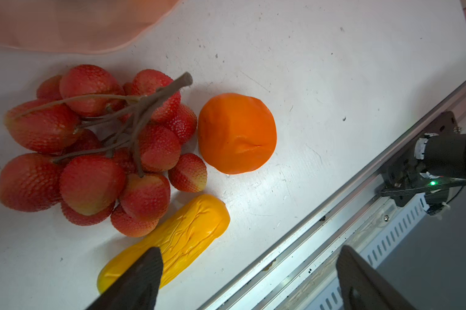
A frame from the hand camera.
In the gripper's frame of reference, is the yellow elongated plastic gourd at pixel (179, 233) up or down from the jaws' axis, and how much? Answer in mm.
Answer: Move the gripper 62 millimeters down.
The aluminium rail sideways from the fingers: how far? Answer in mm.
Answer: About 125 millimeters right, I think.
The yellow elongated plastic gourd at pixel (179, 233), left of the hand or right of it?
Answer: Looks like left.
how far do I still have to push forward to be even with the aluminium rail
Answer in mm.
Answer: Around 156 millimeters forward.
